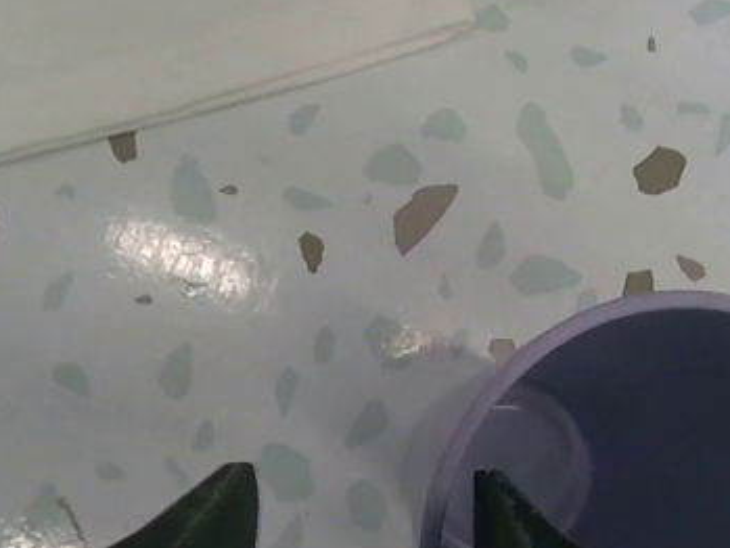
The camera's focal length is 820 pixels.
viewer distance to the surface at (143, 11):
25 cm
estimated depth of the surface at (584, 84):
27 cm
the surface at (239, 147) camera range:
26 cm
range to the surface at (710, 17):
27 cm
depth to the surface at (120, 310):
25 cm
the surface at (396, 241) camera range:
26 cm
